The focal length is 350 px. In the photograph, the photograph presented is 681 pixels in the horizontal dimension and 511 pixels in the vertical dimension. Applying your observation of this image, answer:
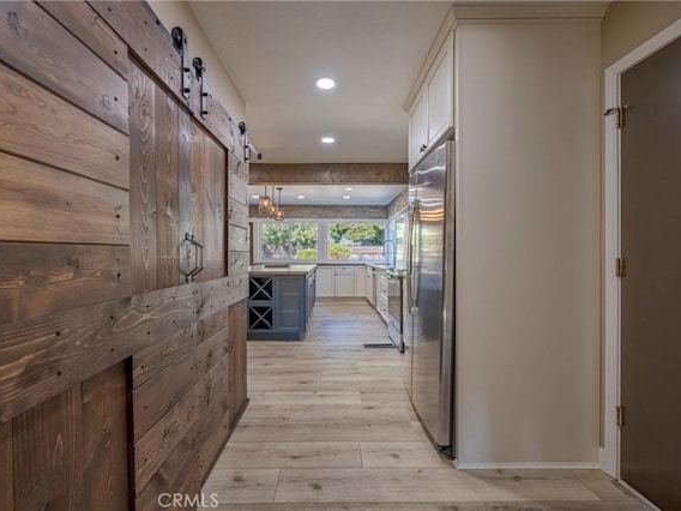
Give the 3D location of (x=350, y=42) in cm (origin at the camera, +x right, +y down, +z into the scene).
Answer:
(6, -128, 213)

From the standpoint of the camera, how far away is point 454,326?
1.98 meters

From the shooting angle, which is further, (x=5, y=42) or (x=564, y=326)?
(x=564, y=326)

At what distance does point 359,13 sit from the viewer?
1.88 meters

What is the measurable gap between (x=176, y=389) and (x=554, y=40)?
257cm

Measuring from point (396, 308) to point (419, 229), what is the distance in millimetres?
2071

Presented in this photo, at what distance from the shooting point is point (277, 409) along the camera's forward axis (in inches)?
104

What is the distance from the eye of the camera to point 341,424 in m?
2.44

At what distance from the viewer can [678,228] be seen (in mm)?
1551

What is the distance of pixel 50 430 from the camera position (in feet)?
2.77

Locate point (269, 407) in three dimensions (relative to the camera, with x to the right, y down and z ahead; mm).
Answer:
(-550, 1163, 2688)

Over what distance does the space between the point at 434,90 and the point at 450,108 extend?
0.36m

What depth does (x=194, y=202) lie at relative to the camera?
1.69 meters

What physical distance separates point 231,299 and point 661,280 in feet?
7.37

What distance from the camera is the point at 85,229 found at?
89 cm

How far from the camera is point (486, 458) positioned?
76.5 inches

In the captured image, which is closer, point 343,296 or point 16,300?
point 16,300

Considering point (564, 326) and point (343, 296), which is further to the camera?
point (343, 296)

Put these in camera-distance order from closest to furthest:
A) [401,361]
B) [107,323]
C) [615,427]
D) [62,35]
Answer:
[62,35] < [107,323] < [615,427] < [401,361]

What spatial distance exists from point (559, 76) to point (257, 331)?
4.09 meters

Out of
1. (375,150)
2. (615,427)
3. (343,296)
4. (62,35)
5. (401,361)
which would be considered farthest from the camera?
(343,296)

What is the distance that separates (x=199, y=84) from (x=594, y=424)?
2.73 m

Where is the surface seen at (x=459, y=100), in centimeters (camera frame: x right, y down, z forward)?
(64, -84, 192)
